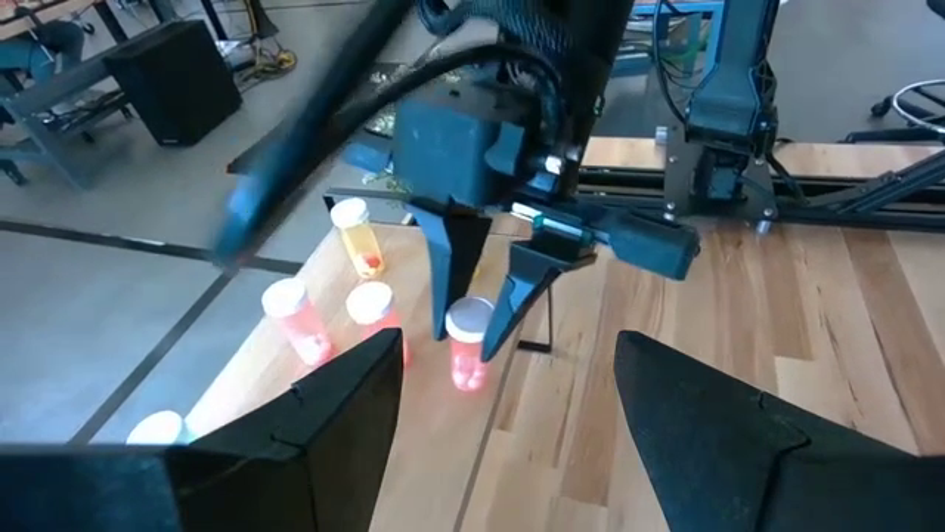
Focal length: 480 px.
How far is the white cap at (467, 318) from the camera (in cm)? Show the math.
Actual size ≈ 2.4 cm
Edge pixels: (448, 312), (487, 325)
Size in pixels = √((487 − 448)² + (325 − 312)²) = 41 px
Depth = focal length × actual size ÷ size in pixels = 480 × 2.4 ÷ 41 = 28.1 cm
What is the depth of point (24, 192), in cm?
278.8
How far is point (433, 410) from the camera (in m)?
0.288
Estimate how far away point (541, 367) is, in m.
0.472
